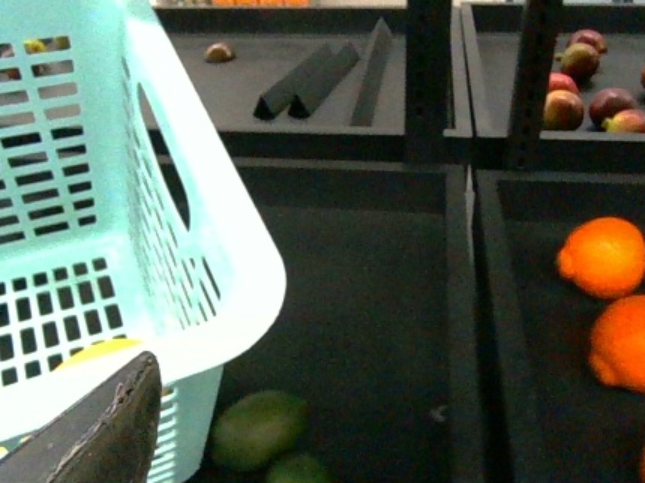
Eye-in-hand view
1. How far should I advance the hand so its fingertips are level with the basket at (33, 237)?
Estimated 30.2 centimetres.
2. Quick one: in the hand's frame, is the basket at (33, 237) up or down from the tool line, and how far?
Move the gripper 14.4 centimetres down.
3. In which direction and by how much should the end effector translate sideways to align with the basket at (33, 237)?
24.5 centimetres to the left, roughly.
